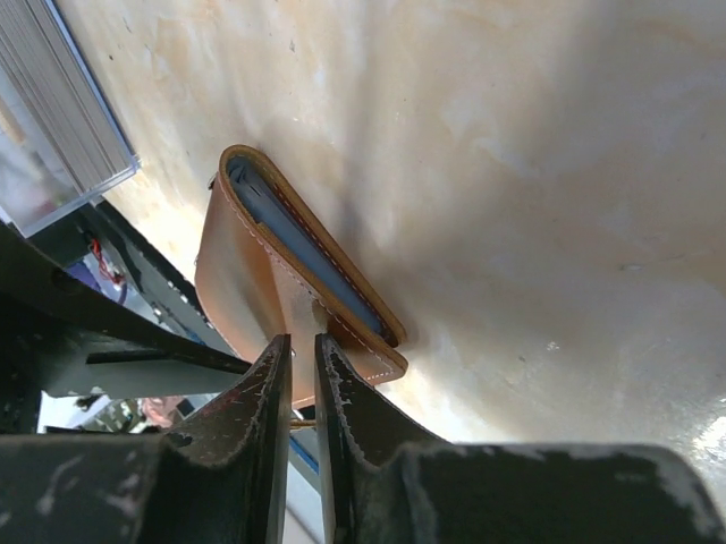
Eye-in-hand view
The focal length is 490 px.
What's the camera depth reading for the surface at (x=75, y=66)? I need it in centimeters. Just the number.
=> 19.9
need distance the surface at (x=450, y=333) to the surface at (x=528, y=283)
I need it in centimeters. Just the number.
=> 3.2
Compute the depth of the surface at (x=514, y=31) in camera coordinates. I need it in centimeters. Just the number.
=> 6.7
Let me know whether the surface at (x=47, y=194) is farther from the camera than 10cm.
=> Yes.
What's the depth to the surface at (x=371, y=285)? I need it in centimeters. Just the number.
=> 13.6
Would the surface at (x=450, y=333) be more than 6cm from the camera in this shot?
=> Yes.
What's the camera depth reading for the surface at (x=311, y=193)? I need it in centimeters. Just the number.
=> 13.0
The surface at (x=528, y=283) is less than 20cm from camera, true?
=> Yes.
